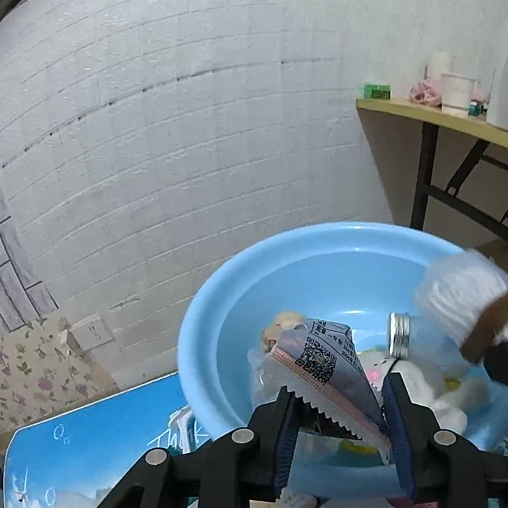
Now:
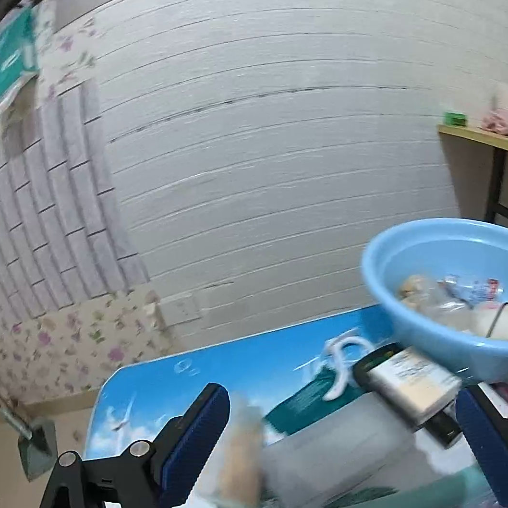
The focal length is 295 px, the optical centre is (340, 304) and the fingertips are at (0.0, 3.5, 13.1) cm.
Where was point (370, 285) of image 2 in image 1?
[179, 373]
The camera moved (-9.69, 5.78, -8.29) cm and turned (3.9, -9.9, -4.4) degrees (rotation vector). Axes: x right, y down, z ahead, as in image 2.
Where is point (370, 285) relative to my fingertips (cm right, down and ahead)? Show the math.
Same point in image 1: (179, 373)
Lens distortion: too large to triangulate
Depth ≈ 25.7 cm
Right of the camera = (x − centre x) × depth / focal length = (370 − 340) × 25.7 / 295 = 2.6 cm
Down from the camera = (y − centre y) × depth / focal length = (285 − 304) × 25.7 / 295 = -1.7 cm
From the fingertips = (right, down, depth) − fingertips = (2.6, -1.7, 25.7) − (0.0, 3.5, 13.1) = (2.6, -5.2, 12.6) cm
If I closed now, would that point be between the fingertips? no
